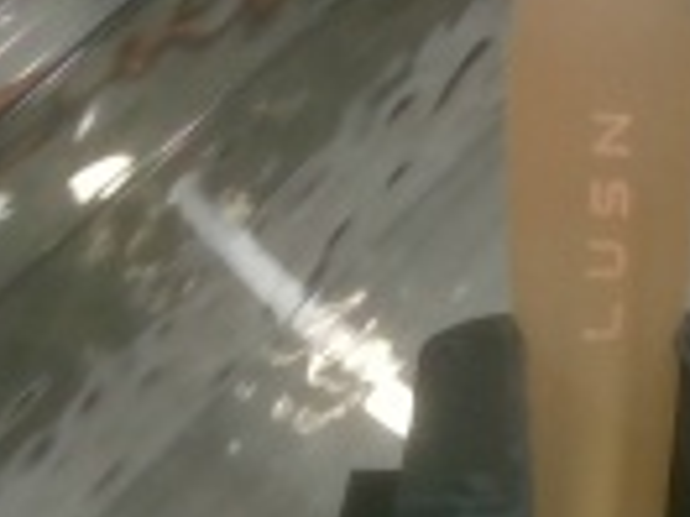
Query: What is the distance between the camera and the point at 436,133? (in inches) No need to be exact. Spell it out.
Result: ten inches
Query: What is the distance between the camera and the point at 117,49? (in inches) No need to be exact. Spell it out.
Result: eight inches
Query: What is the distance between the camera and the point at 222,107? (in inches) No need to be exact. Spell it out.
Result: nine inches
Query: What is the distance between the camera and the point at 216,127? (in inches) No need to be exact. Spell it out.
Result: nine inches
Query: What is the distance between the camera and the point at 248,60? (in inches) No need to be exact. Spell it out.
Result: nine inches
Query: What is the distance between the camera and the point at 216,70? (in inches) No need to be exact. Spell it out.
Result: eight inches
